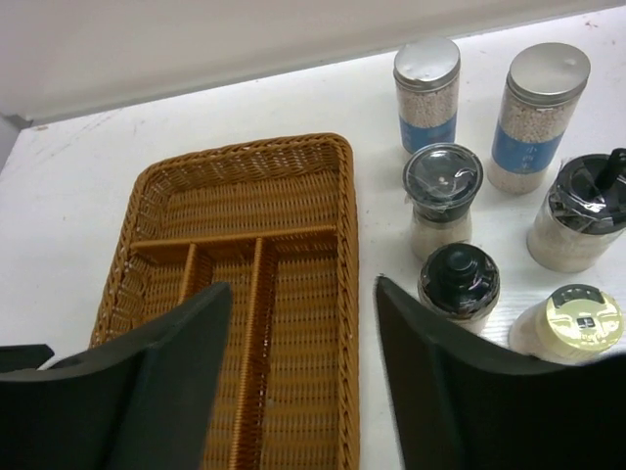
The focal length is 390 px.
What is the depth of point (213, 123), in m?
0.61
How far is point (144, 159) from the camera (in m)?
0.62
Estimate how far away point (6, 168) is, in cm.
71.5
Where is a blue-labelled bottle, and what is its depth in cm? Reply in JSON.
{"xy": [549, 73], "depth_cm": 30.1}
